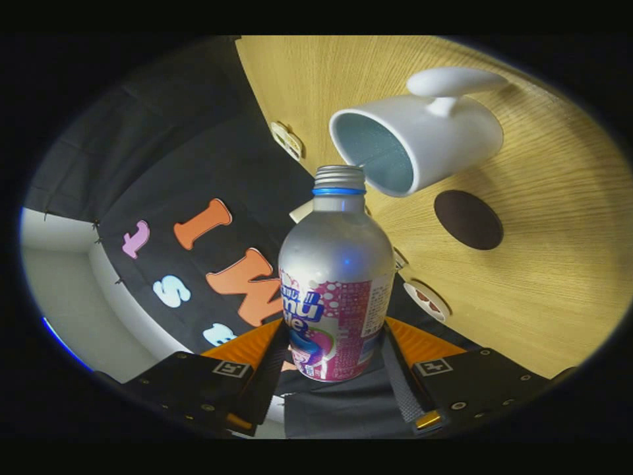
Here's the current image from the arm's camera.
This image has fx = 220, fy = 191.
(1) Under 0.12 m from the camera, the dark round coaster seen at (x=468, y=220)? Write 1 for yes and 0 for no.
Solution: 0
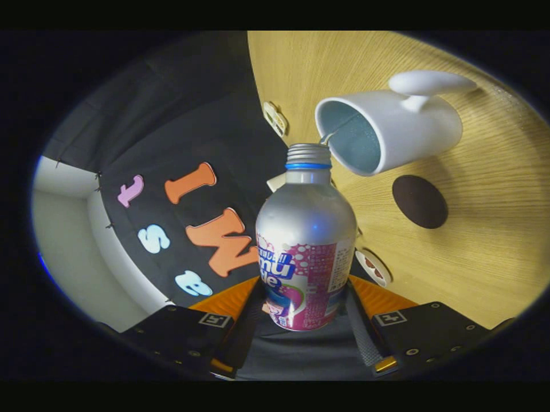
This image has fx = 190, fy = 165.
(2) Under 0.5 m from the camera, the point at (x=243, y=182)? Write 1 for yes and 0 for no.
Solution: 0
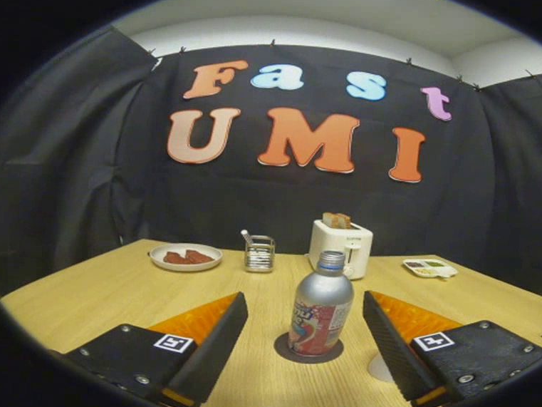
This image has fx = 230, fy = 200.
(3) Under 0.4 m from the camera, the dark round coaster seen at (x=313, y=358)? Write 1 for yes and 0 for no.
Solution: 1
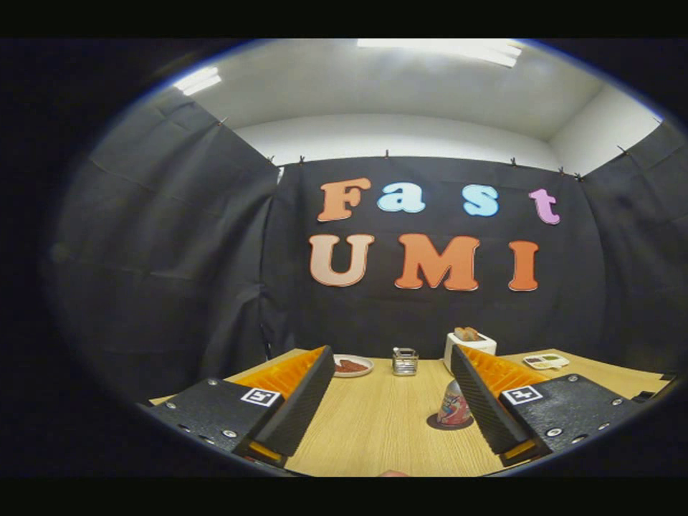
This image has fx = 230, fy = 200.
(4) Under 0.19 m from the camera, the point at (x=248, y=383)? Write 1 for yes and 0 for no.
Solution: 1
